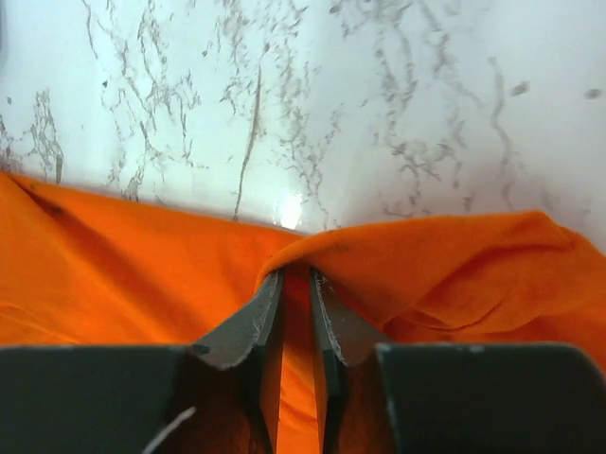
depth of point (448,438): 2.9 cm
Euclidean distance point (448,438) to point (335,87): 17.6 cm
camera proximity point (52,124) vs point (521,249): point (521,249)
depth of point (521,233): 15.6 cm
